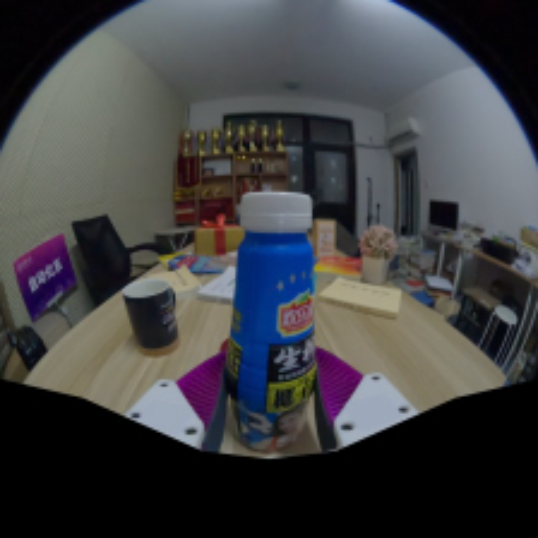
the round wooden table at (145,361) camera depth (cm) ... 24.8
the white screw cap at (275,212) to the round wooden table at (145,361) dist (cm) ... 29.5
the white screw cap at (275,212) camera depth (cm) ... 8.9
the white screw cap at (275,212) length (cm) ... 3.2
